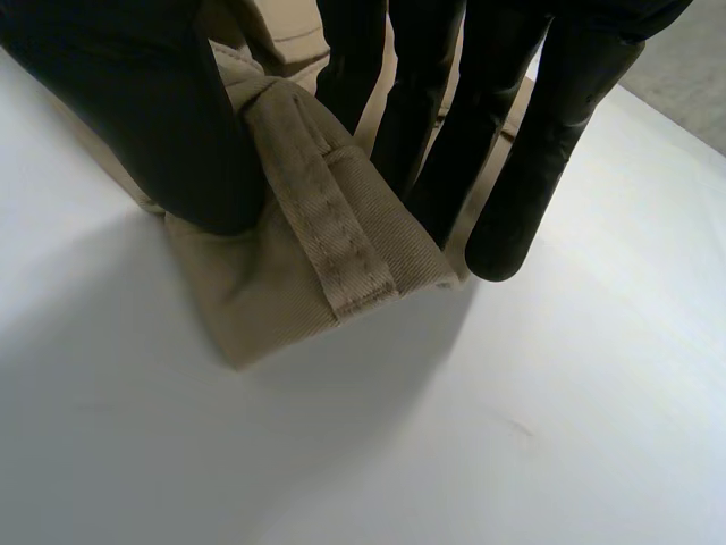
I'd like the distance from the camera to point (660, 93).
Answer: approximately 60.2 centimeters
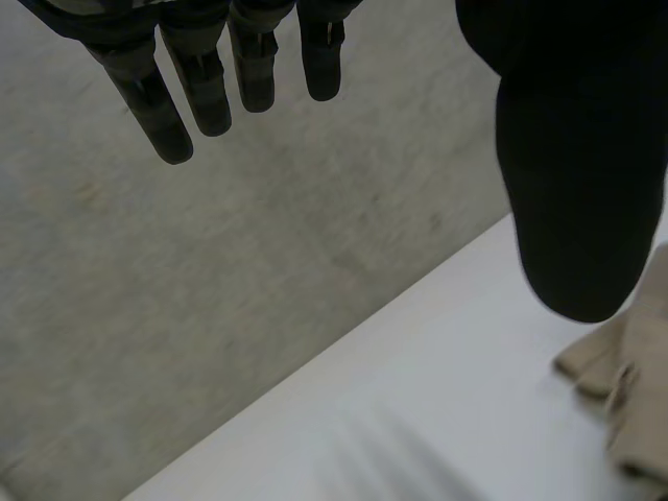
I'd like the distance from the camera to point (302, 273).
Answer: approximately 68.9 centimeters
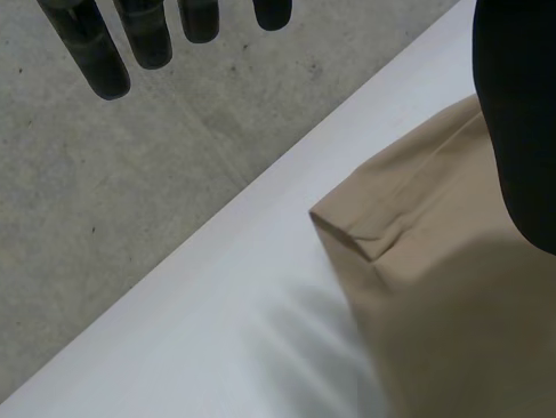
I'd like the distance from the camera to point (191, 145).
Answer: approximately 67.2 centimeters
